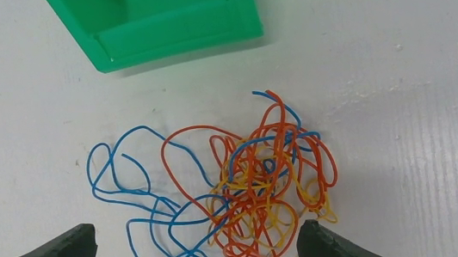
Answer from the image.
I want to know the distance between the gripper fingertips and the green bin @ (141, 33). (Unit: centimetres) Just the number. 14.9
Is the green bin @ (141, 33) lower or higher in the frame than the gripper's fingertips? higher
